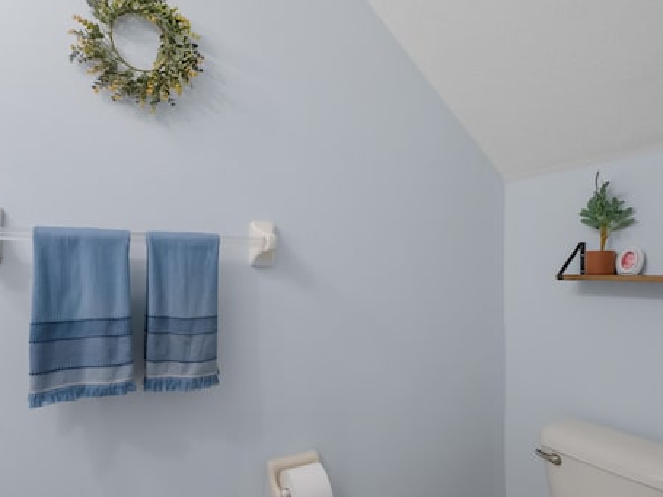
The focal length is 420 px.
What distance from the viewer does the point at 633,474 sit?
1.07 m

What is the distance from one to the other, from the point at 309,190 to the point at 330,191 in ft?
0.24

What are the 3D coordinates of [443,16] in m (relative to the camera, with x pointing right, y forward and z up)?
(0.33, 1.33, 0.70)

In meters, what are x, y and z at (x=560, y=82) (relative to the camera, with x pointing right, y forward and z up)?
(0.68, 1.32, 0.49)

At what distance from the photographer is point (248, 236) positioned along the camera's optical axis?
45.6 inches

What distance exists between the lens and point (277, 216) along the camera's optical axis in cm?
122

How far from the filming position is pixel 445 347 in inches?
60.0

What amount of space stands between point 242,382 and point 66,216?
2.04ft

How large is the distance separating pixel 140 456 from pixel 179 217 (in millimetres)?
623

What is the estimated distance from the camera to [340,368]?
1299 mm

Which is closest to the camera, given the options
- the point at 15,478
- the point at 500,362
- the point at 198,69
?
the point at 15,478

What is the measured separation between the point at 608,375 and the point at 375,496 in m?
0.85

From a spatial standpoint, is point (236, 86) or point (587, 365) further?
point (587, 365)

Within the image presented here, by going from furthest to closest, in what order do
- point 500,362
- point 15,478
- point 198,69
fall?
1. point 500,362
2. point 198,69
3. point 15,478

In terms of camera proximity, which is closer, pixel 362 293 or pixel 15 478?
pixel 15 478

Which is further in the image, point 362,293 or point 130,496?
point 362,293

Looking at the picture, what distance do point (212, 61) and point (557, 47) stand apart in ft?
3.17

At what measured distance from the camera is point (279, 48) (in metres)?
1.26

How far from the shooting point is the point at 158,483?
3.33ft

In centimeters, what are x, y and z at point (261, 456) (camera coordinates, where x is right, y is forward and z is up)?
(-20, 116, -60)

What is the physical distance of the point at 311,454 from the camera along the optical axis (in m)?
1.20

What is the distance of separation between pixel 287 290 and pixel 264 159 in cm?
39

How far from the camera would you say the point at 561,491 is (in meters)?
1.21
